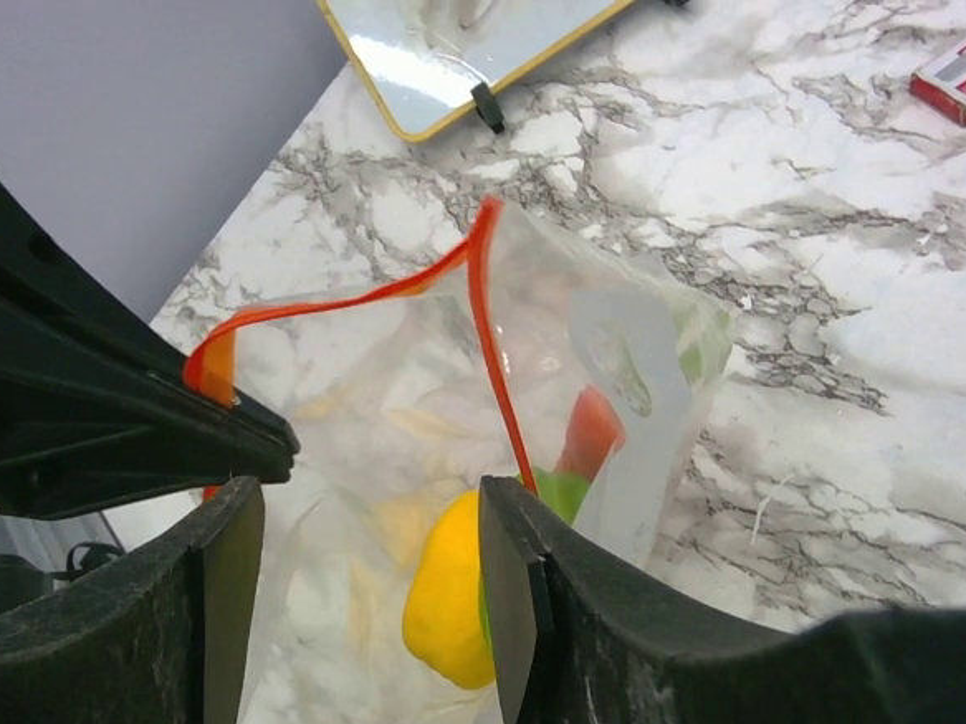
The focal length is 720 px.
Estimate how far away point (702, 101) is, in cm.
45.8
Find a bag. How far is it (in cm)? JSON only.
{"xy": [363, 678], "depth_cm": 42.9}
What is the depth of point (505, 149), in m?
0.532
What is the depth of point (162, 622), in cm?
8.4
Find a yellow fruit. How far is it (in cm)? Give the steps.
Pixel: (442, 627)
Edges: (436, 522), (450, 680)
Apparent size = √((450 - 436)² + (680 - 522)²) = 159 px
True size ≈ 7.5 cm
Depth = focal length × true size / apparent size = 720 × 7.5 / 159 = 34.0 cm
